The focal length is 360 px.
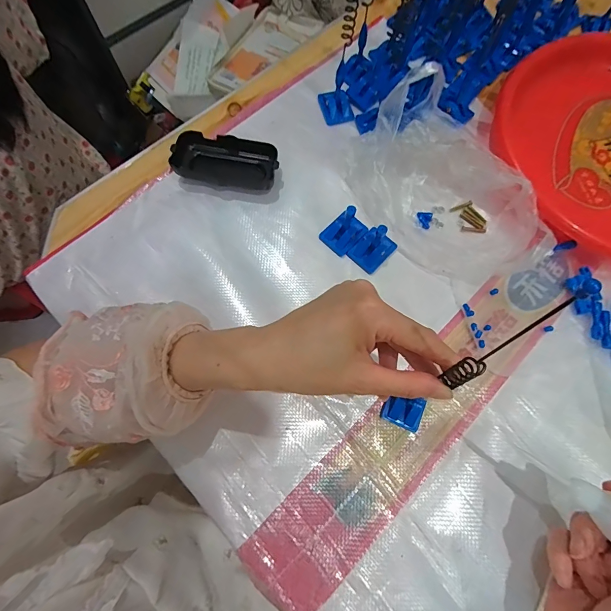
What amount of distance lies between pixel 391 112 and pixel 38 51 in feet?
2.389

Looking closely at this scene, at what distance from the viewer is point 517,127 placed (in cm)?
41.4

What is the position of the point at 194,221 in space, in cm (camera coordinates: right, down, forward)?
(-11.7, -8.9, 37.8)

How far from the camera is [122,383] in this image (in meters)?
0.234

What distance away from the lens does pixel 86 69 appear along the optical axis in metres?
1.091

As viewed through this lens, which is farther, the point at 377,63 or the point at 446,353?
the point at 377,63

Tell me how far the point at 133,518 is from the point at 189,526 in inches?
2.27

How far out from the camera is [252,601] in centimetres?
36.1

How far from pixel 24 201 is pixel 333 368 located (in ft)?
2.218

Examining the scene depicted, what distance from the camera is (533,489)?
315mm

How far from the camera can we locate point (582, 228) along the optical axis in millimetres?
395

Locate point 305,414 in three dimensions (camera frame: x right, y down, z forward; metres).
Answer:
(0.000, 0.099, 0.323)

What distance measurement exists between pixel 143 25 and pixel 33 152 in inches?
24.59

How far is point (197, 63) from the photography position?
1032 millimetres

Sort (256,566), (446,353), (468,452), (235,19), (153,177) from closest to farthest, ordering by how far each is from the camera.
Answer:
(446,353) < (256,566) < (468,452) < (153,177) < (235,19)

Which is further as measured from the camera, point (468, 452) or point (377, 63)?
point (377, 63)

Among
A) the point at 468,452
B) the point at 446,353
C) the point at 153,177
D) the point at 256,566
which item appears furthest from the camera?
the point at 153,177

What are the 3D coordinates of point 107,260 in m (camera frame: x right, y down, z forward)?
(-0.201, -0.046, 0.364)

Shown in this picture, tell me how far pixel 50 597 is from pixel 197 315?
20.2 centimetres

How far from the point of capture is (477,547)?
0.295 metres

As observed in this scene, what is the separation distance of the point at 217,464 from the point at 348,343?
17.7 centimetres

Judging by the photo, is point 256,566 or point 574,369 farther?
point 574,369

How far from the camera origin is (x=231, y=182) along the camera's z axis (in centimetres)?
39.8
